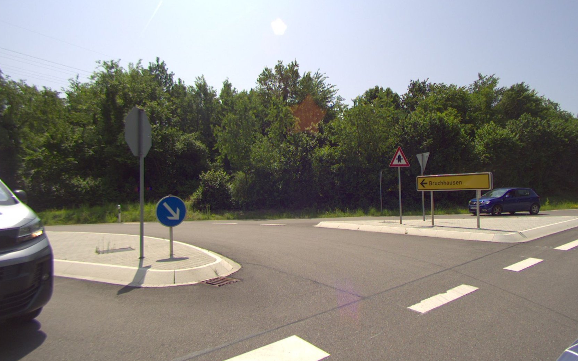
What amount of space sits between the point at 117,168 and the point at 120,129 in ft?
11.0

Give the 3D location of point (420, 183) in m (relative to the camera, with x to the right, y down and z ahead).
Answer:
(5.48, 0.13, 14.11)

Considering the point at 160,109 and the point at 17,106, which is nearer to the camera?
the point at 17,106

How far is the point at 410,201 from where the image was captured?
25.1 meters

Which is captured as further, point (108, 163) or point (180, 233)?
point (108, 163)

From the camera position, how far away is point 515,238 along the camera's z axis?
8.79 metres

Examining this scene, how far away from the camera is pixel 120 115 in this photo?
97.9 ft

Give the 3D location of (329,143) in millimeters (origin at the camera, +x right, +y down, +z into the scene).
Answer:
(3915, -3420, 32531)

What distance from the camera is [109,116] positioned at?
30.1m

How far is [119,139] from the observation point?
2648 cm

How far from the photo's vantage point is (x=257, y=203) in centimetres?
2495

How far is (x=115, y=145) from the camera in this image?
95.8 ft

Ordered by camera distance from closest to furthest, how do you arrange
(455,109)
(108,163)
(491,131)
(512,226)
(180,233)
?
(512,226), (180,233), (491,131), (108,163), (455,109)

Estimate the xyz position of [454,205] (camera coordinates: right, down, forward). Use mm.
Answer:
(12550, 1806, 25611)

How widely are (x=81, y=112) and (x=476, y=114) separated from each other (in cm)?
4052

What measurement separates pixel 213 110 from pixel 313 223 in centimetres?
2362

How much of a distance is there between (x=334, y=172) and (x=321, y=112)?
20.0m

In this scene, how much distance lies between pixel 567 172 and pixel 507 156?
8940 millimetres

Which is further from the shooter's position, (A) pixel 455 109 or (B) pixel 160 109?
(A) pixel 455 109

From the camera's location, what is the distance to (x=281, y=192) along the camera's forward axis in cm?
2463

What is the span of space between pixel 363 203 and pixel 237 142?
9.90m

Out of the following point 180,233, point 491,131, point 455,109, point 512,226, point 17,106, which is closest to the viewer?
point 512,226

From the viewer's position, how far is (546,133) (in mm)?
30121
